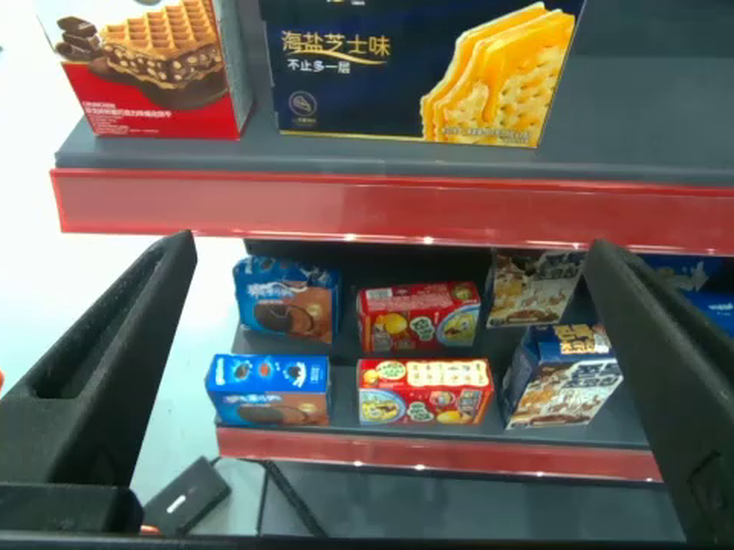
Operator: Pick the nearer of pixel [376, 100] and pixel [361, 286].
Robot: pixel [376, 100]
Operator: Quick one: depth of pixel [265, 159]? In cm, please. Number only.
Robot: 30.1
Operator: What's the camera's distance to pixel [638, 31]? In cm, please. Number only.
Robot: 40.1
